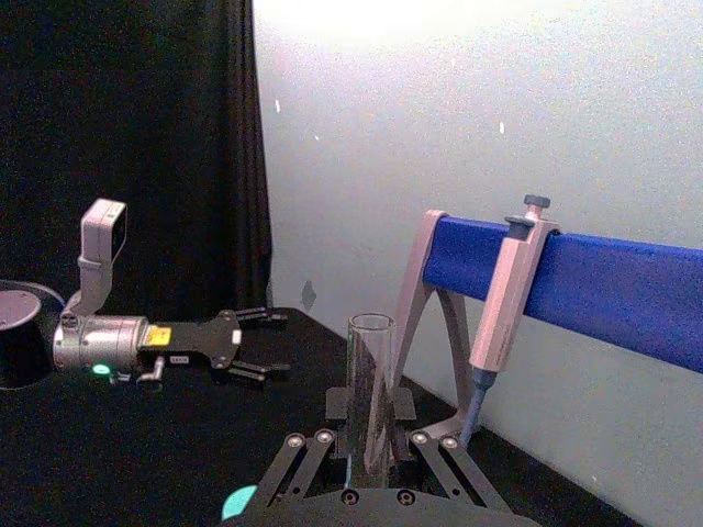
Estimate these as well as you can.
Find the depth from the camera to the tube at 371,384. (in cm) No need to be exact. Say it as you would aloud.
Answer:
Fourteen centimetres
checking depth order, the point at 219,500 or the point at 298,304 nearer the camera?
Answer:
The point at 219,500
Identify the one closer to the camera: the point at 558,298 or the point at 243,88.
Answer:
The point at 558,298
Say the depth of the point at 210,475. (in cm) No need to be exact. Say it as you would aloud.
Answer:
Forty-five centimetres
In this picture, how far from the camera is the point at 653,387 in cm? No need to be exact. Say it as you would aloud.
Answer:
Thirty-eight centimetres
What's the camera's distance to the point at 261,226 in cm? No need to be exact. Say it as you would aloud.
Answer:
One hundred nine centimetres
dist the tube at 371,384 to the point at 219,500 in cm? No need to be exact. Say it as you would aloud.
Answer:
Thirty-six centimetres
